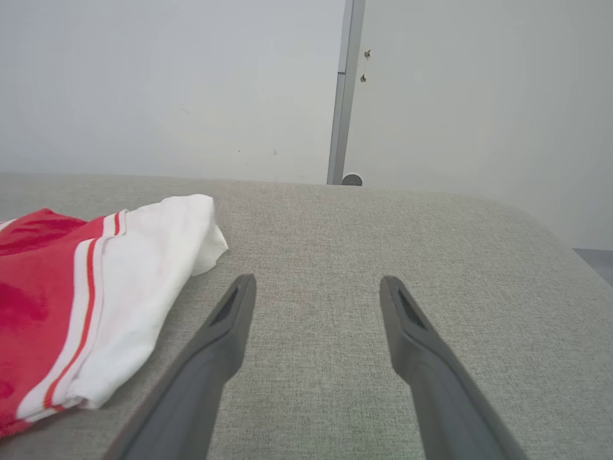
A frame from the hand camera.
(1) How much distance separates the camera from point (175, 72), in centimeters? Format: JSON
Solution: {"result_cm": 46.8}
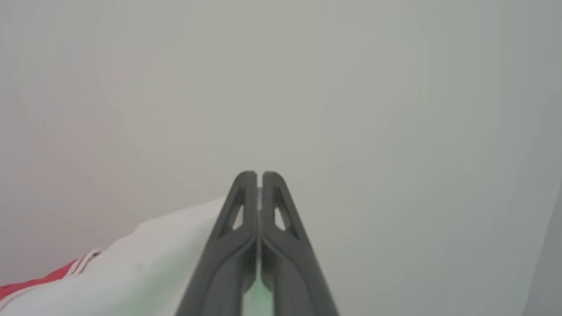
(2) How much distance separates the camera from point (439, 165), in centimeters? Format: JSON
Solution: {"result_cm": 36.6}
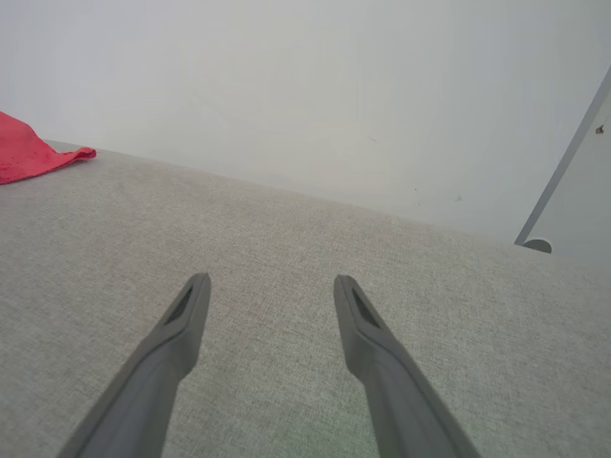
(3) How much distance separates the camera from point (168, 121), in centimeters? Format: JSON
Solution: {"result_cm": 54.7}
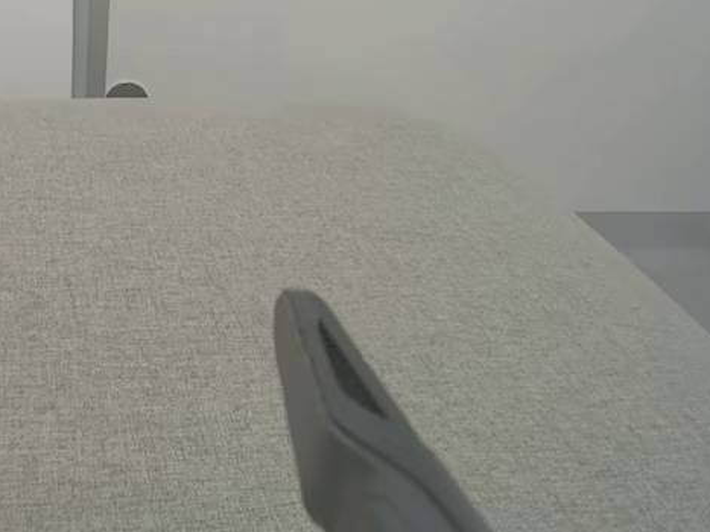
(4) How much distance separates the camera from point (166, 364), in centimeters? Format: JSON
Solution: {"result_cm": 24.1}
